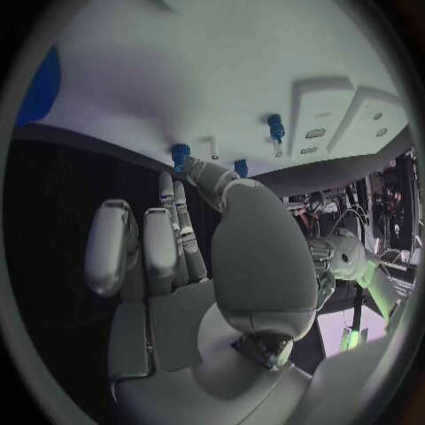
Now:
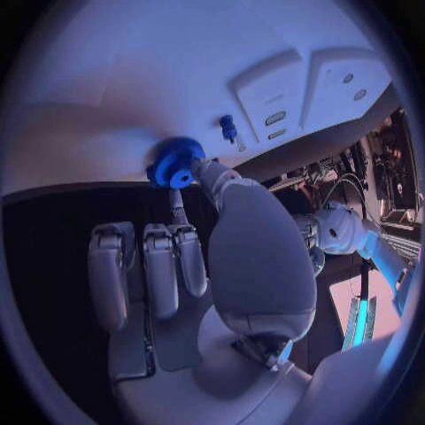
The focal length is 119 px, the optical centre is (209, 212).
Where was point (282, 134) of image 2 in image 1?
[313, 152]
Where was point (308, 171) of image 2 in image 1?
[310, 199]
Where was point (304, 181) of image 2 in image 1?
[304, 208]
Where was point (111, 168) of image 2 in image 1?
[137, 131]
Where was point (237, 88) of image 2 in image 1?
[301, 92]
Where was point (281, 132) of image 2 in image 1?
[312, 149]
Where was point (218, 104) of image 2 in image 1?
[277, 99]
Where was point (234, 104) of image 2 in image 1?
[288, 107]
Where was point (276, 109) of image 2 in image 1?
[320, 125]
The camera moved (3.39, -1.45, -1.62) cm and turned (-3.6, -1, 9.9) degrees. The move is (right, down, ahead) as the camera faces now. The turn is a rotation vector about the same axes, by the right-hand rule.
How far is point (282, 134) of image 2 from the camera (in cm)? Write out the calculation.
Match in image 1: (313, 152)
Lens distortion: too large to triangulate
Depth by eye ≈ 13.2 cm
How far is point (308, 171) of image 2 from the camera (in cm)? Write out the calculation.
Match in image 1: (310, 199)
Lens distortion: too large to triangulate
Depth by eye ≈ 104.2 cm
